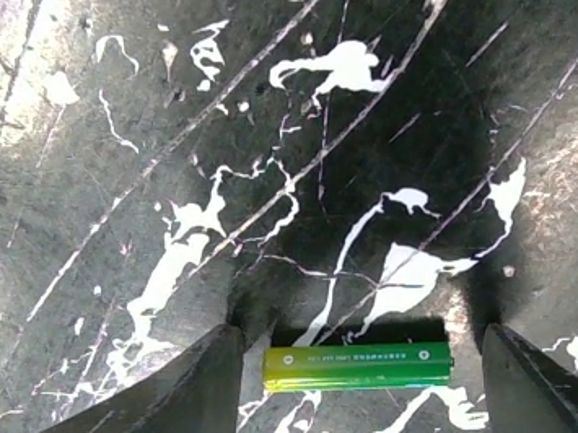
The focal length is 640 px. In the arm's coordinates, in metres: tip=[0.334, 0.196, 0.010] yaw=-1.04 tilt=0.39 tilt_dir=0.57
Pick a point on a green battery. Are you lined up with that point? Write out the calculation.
Green battery: pixel (393, 365)
Going straight down, the gripper lands at: (365, 340)
Gap right in the image ≈ 0.007 m
Gap up in the image ≈ -0.003 m
Image right, in the arm's axes = (cos(yaw), sin(yaw)) = (cos(-1.04), sin(-1.04)) = (0.506, -0.862)
Image up, in the arm's axes = (-sin(yaw), cos(yaw)) = (0.862, 0.506)
Move = gap right × image right + gap up × image up = 0.007 × (0.506, -0.862) + (-0.003) × (0.862, 0.506) = (0.001, -0.008) m
Target = tip + move = (0.334, 0.196) + (0.001, -0.008) = (0.335, 0.188) m
Distance to move = √(0.001² + (-0.008)²) = 0.008 m
Lined up (within 0.02 m)? 0.008 < 0.02, so yes
